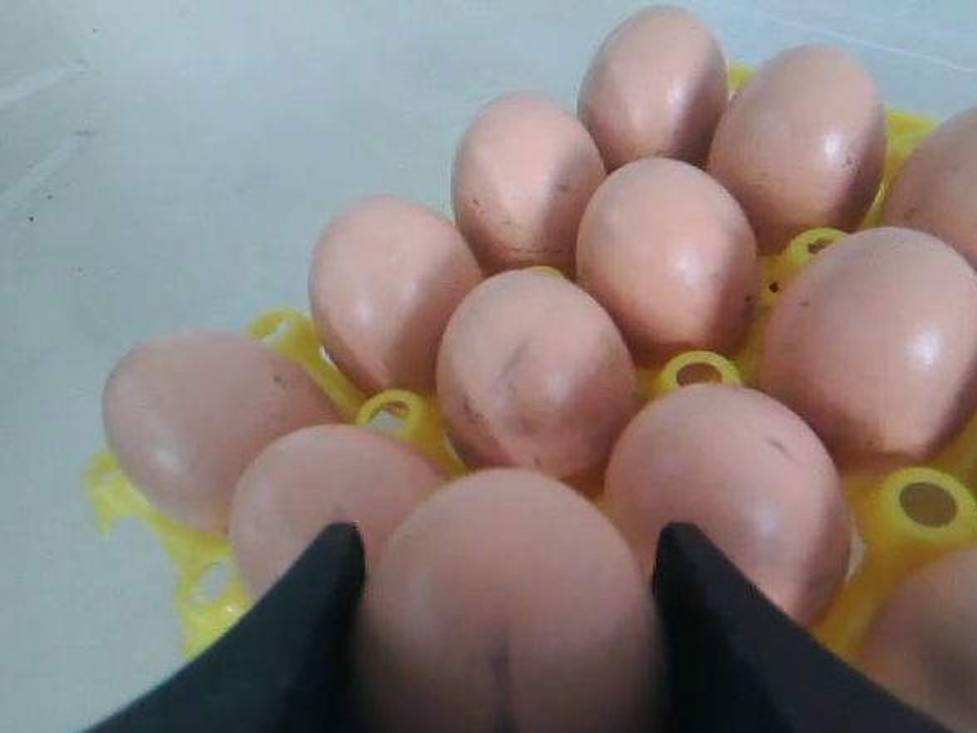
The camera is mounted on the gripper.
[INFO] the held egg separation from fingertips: 1.5 inches
